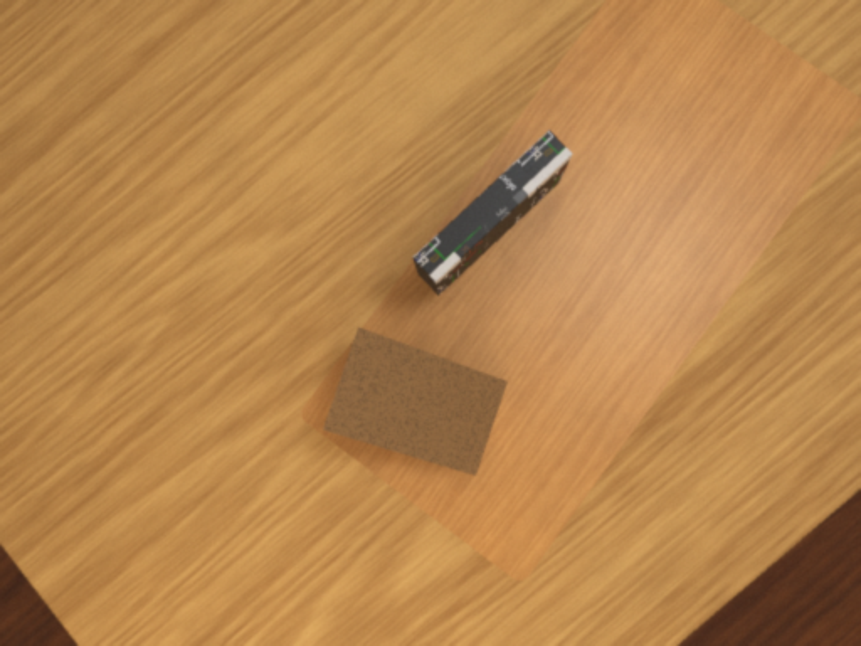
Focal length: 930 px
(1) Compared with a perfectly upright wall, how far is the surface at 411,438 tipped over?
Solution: 59 deg.
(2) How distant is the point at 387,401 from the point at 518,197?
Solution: 227 millimetres.
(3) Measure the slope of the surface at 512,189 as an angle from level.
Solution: 0 deg.
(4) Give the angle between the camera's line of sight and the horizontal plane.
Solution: 85 deg.
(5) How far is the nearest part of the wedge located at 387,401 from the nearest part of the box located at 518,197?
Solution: 60 millimetres.
